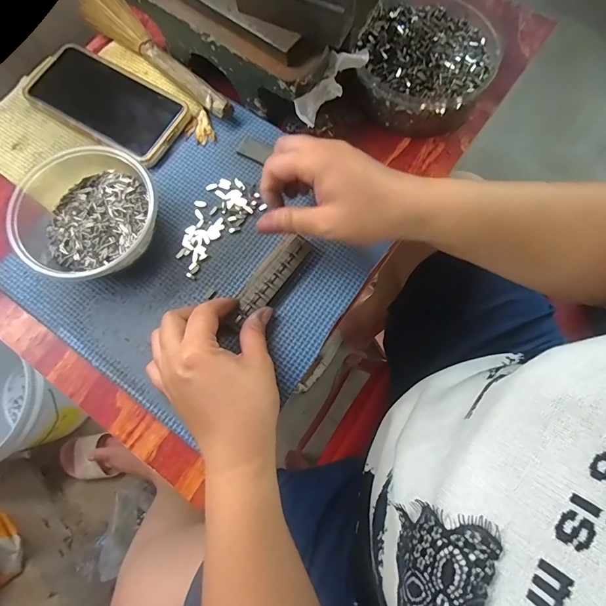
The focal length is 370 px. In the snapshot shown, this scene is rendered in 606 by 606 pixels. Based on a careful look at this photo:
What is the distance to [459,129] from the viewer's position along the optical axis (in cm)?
36.8

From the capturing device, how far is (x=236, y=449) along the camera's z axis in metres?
0.24

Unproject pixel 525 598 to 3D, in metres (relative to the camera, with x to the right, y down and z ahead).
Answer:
(0.093, 0.123, 0.153)

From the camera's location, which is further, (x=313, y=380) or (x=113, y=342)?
(x=313, y=380)

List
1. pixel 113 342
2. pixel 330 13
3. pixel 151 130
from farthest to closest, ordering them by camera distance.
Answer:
1. pixel 151 130
2. pixel 113 342
3. pixel 330 13

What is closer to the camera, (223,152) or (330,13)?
(330,13)

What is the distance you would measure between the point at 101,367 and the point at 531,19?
564mm

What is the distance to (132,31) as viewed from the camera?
38.0 cm

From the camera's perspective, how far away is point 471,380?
1.132 ft

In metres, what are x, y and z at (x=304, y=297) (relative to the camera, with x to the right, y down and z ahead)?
(0.001, -0.005, 0.321)

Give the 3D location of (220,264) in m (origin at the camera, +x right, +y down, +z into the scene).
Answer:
(-0.073, -0.034, 0.327)

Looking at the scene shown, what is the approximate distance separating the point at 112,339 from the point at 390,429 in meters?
0.28

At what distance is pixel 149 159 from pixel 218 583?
1.119 feet

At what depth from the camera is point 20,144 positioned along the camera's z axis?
361mm

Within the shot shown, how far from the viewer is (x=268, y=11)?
28.6 centimetres

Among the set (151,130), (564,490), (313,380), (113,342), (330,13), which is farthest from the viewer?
(313,380)

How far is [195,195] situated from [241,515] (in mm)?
268

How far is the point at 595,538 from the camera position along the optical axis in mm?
153

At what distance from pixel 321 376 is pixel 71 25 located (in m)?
0.89

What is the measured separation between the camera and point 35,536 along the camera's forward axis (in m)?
0.77

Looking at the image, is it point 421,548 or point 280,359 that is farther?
point 280,359

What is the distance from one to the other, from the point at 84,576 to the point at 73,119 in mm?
892

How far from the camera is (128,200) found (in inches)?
12.35
